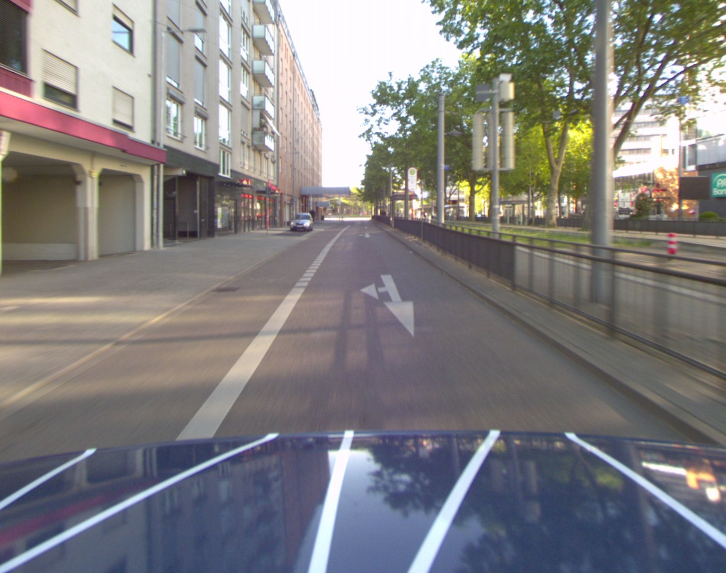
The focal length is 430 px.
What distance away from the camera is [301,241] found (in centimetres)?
2385

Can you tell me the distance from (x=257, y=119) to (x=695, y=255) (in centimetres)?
2847

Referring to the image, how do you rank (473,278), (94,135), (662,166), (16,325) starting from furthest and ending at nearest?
1. (662,166)
2. (94,135)
3. (473,278)
4. (16,325)

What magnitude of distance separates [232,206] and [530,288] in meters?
23.4

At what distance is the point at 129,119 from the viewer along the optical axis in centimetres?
1438

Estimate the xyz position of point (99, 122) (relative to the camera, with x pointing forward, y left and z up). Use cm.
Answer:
(1263, 830, 515)

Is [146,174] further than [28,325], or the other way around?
[146,174]

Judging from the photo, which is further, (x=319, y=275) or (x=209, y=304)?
(x=319, y=275)

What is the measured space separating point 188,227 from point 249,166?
9354 millimetres

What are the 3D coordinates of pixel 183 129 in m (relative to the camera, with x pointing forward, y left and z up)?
(18.96, 8.39, 7.31)

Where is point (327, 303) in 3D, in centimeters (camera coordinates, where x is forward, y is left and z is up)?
(798, 66, -28)

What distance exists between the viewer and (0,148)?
8.38 metres

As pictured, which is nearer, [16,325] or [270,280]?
[16,325]

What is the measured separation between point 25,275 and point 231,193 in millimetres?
17539

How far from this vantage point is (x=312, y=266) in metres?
13.2

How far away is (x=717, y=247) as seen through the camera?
15573 millimetres

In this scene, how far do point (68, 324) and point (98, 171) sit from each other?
342 inches

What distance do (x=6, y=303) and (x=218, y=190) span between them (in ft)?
59.2

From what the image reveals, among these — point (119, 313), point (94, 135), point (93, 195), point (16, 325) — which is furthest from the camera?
point (93, 195)

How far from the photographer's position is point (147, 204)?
16.2m

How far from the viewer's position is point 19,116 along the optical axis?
8.03m

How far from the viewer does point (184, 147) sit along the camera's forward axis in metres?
19.2

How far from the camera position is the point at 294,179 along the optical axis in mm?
54854
